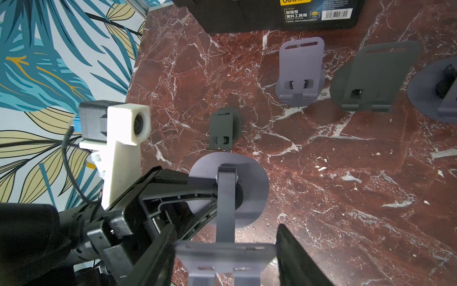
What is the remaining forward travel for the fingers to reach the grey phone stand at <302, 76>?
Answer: The grey phone stand at <302, 76>: 20.4 cm.
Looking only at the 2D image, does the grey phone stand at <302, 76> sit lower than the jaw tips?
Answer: No.
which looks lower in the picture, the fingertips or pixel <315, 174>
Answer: The fingertips are lower in the picture.
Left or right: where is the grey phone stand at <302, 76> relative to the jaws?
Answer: Going by the photo, right.
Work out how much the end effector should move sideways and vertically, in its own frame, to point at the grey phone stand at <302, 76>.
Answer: The gripper should go 11.9 cm to the right and 5.9 cm up.
